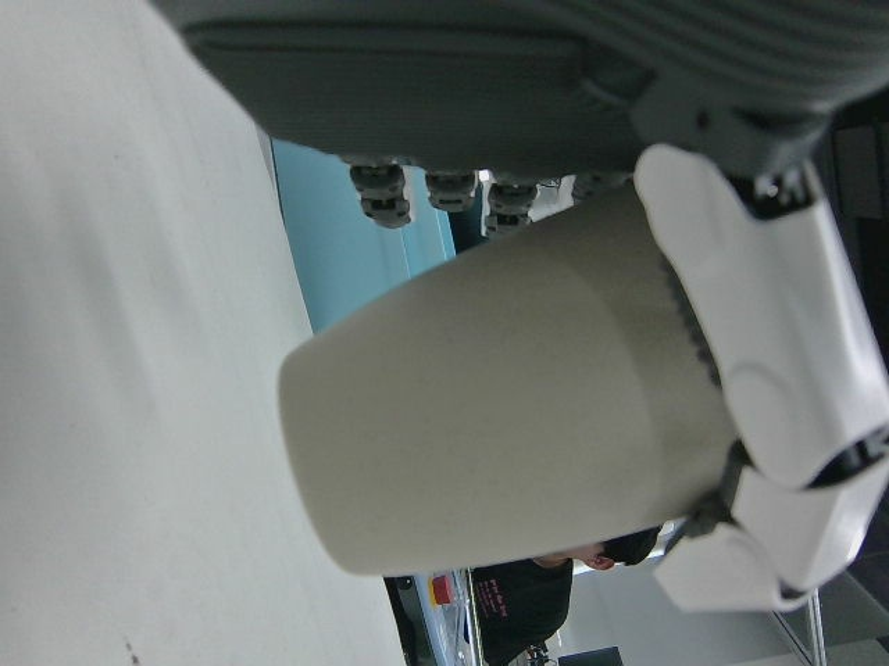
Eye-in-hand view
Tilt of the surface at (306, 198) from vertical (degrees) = 2
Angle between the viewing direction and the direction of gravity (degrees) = 84
